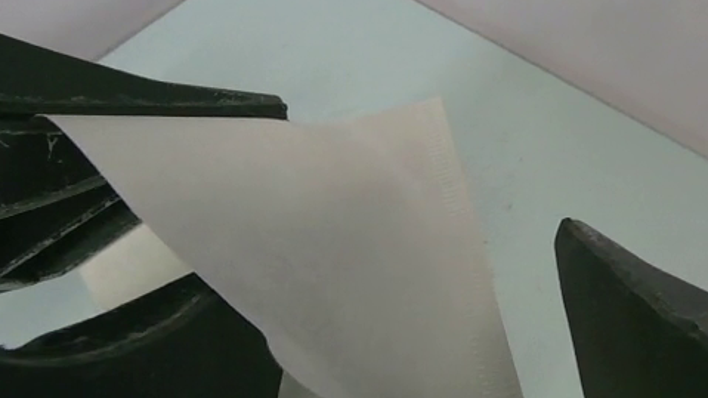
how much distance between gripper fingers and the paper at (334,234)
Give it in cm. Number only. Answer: 2.5
